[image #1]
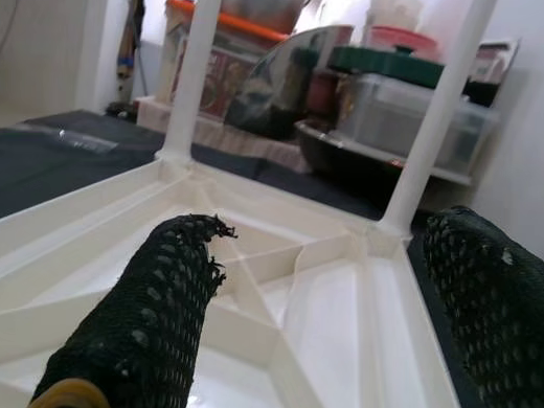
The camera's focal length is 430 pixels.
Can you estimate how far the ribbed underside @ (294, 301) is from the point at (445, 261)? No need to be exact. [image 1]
29 centimeters
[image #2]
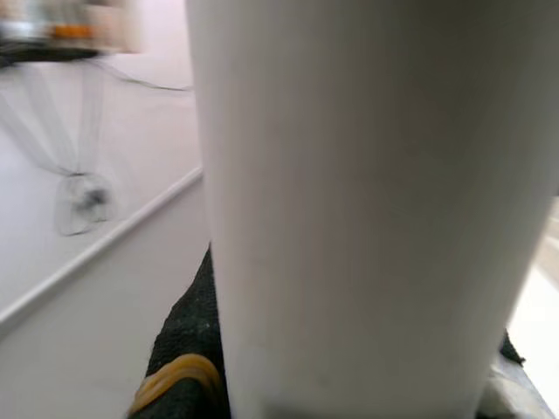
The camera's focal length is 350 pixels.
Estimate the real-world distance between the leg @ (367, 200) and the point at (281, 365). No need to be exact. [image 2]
4 centimeters
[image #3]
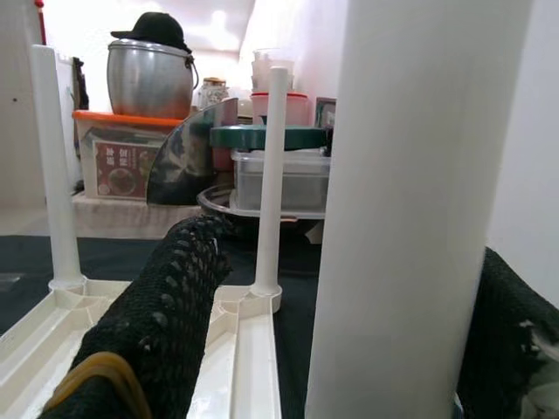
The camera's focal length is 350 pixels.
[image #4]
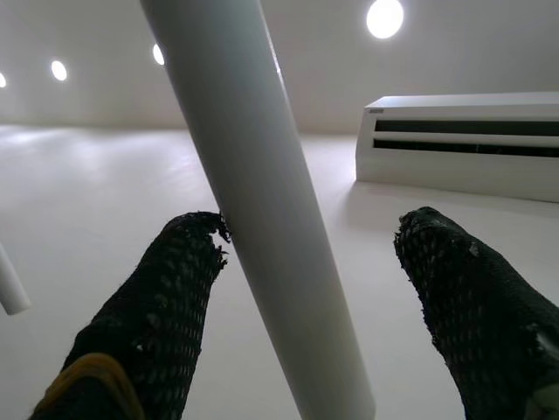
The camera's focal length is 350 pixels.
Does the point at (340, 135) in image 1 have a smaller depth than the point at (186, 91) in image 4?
no
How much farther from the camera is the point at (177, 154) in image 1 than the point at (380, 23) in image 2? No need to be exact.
56 centimeters
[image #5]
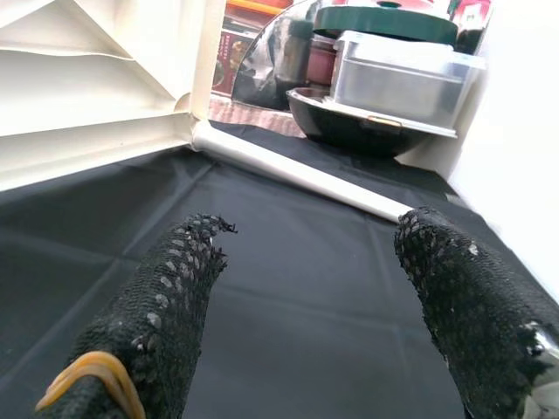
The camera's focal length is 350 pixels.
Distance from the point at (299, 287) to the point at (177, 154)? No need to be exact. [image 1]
30 centimeters
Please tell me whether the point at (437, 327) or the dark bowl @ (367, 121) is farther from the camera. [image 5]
the dark bowl @ (367, 121)
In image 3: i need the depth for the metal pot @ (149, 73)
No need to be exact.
108 centimeters
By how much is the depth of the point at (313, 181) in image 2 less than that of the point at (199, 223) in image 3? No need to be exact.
4 centimeters
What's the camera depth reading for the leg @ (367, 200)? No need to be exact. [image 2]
5 centimeters
